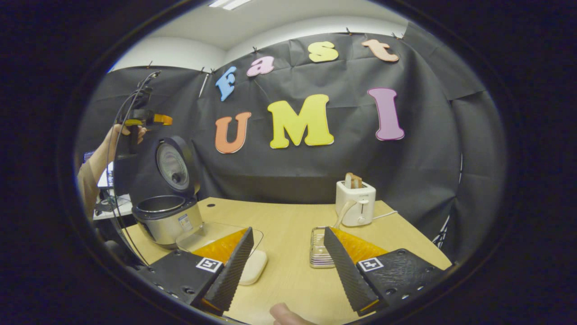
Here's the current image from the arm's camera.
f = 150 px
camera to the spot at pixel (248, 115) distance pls Roughly 88.1 cm
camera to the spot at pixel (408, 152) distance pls Roughly 54.0 cm
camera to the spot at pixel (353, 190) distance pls Roughly 49.6 cm
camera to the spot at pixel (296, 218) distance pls Roughly 62.3 cm
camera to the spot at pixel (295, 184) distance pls Roughly 78.8 cm
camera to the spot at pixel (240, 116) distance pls Roughly 90.5 cm
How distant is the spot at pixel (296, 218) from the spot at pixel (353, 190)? Roughly 28.0 cm
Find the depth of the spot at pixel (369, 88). Roughly 55.2 cm
